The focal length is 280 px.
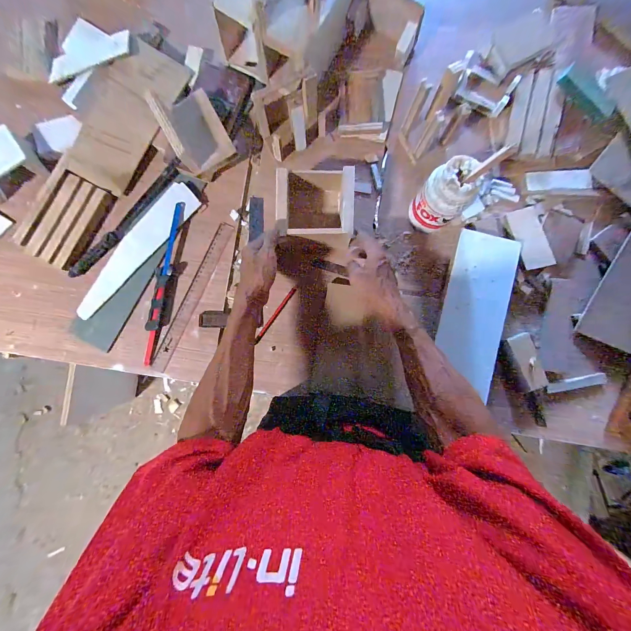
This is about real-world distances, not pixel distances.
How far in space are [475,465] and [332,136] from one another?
1.884ft

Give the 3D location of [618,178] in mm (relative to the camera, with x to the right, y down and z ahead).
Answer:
(559, -254, 525)

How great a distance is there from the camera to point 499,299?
1.636 feet

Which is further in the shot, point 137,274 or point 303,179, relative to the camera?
point 137,274

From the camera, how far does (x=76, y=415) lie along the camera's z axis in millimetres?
1259

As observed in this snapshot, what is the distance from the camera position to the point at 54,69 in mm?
551

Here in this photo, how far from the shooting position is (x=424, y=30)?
604 millimetres

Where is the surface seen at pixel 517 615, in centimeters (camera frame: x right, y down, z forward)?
(15.8, 23.5, 22.3)

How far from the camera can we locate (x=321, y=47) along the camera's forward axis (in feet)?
1.644

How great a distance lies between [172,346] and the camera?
1.765ft

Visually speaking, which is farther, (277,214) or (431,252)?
(431,252)

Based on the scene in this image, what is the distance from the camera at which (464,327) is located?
0.487 meters

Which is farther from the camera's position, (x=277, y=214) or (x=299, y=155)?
(x=299, y=155)

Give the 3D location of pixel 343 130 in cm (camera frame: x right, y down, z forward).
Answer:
(5.4, -35.5, 54.7)

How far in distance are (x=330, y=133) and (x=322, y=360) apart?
43.2cm

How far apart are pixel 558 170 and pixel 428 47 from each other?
1.204 feet

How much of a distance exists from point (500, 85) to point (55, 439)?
6.734ft

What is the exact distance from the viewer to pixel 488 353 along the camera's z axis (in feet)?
1.625

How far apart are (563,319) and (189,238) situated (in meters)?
0.730

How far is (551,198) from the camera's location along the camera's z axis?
549mm

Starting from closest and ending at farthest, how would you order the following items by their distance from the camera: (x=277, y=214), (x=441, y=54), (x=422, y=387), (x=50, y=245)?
(x=422, y=387)
(x=277, y=214)
(x=50, y=245)
(x=441, y=54)

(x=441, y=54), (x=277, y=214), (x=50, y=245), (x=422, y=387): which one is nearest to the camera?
(x=422, y=387)

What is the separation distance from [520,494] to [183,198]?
639 millimetres
